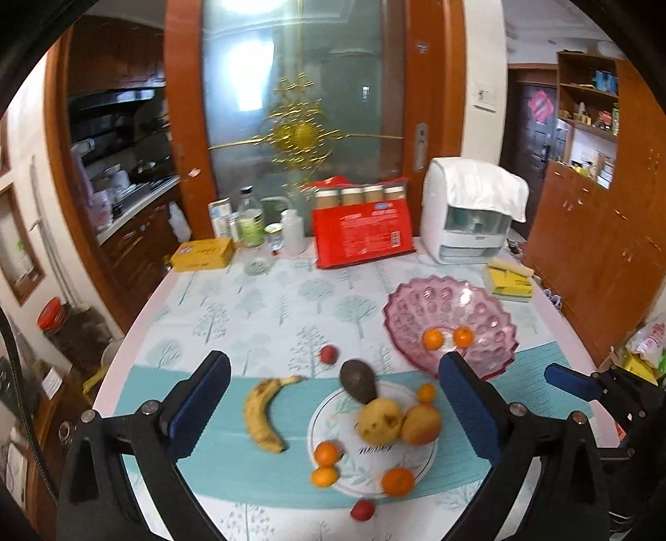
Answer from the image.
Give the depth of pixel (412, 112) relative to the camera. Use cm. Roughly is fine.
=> ~60 centimetres
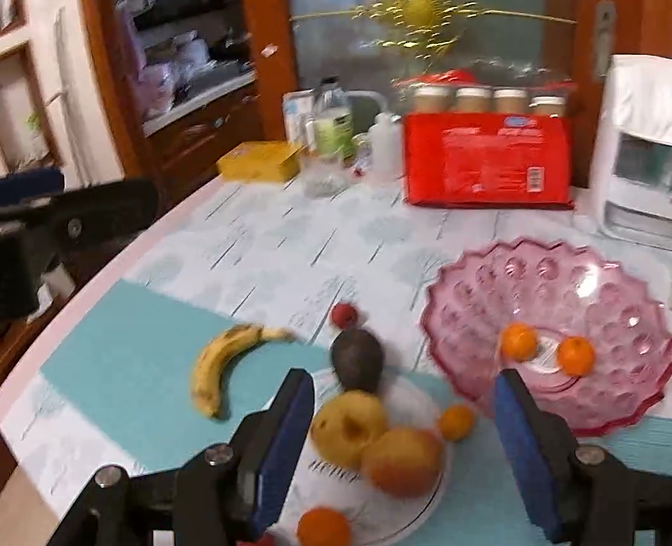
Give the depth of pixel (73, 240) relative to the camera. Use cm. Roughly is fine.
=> ~10 centimetres
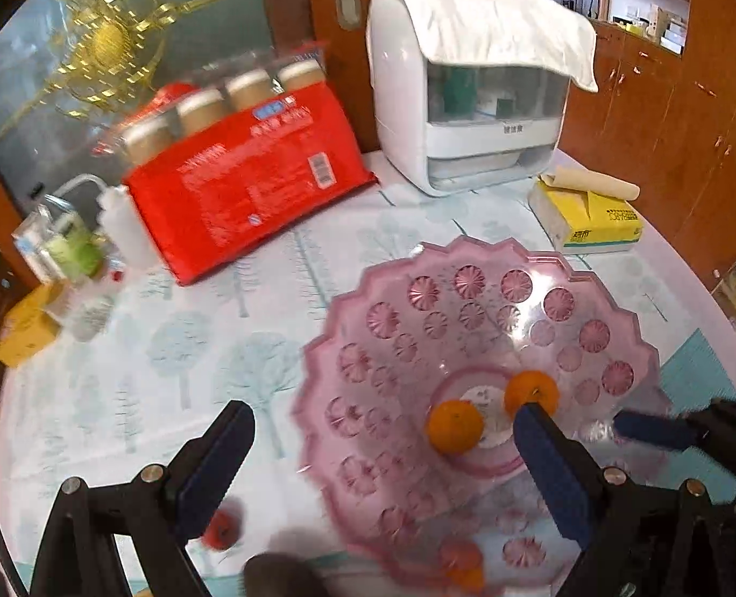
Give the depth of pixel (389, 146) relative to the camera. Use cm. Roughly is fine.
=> ~44 centimetres
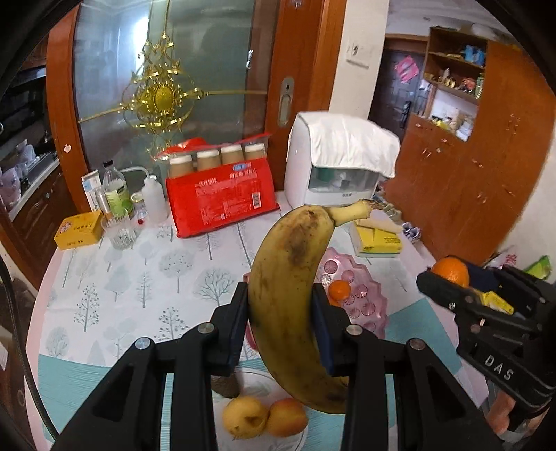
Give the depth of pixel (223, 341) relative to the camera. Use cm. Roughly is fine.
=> ~7 centimetres
